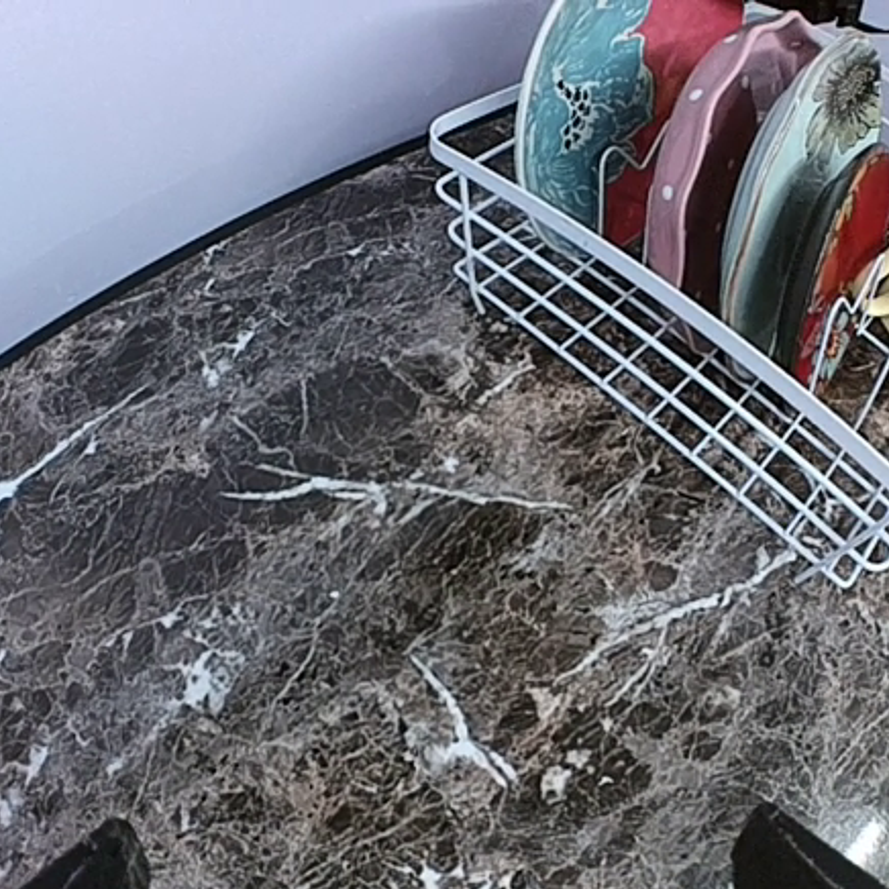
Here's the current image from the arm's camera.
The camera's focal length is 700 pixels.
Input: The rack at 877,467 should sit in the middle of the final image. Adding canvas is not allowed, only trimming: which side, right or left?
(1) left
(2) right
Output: 1
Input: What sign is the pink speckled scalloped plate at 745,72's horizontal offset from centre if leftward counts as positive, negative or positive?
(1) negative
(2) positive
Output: 1
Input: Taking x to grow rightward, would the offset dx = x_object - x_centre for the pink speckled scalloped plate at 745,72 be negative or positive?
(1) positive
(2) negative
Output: 1
